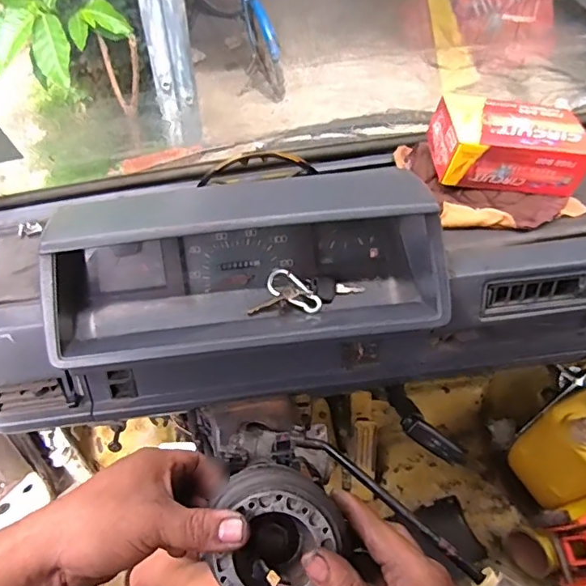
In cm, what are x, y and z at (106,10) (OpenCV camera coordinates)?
(-58.1, -86.5, 164.9)

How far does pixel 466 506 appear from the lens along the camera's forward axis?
105.4cm

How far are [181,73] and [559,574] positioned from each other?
1568mm

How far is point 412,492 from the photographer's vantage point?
3.439ft

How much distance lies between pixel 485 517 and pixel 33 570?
967mm

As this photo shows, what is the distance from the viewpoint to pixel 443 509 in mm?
1004

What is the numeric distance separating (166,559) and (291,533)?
1.965 feet

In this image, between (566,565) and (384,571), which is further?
(566,565)

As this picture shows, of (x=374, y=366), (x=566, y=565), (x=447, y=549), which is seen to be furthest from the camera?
(x=566, y=565)

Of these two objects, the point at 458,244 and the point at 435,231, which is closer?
the point at 435,231

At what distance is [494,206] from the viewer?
598 millimetres

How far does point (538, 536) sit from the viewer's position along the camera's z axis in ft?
2.93

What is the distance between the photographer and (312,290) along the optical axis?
0.53 m

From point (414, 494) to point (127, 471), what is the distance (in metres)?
0.84

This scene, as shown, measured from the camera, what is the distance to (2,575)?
28.2 cm

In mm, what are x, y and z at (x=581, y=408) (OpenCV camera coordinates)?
(515, 211, 973)

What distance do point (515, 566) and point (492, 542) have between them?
66mm

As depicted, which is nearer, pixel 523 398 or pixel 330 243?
pixel 330 243

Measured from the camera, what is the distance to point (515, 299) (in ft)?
1.81

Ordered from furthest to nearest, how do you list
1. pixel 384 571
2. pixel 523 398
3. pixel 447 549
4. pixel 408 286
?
pixel 523 398 > pixel 408 286 > pixel 447 549 > pixel 384 571

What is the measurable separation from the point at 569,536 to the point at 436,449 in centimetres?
39.4

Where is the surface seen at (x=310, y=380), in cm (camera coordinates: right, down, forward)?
(1.9, 10.4, 60.6)

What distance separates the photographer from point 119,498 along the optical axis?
1.032 feet
